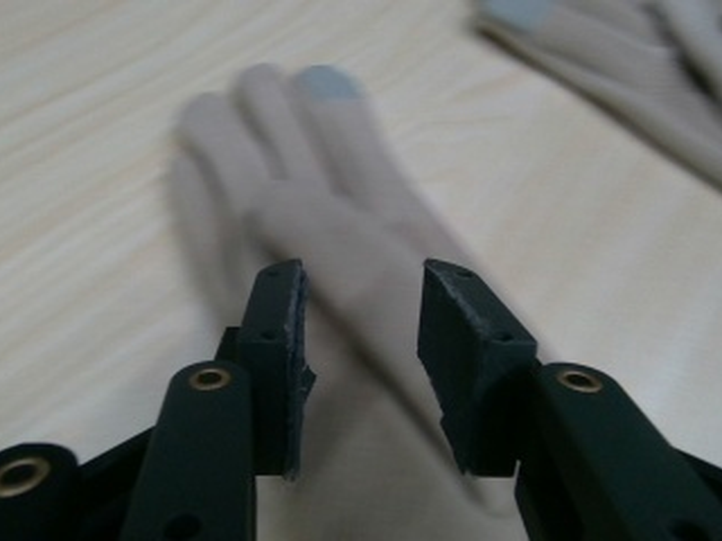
Operator: For this image, is the spot at pixel (590, 438) less than 5 in away from the camera? True or false?
Robot: true
Operator: What is the depth value of the spot at pixel (684, 515)?
Robot: 2.0 in
Operator: What distance separates the spot at pixel (590, 100) from the camera?
Robot: 8.7 in
Operator: From where this photo was taken, how far away is the spot at pixel (244, 93)?
Robot: 7.6 in
Operator: How much distance separates the camera from the spot at pixel (120, 80)?
Robot: 7.5 in
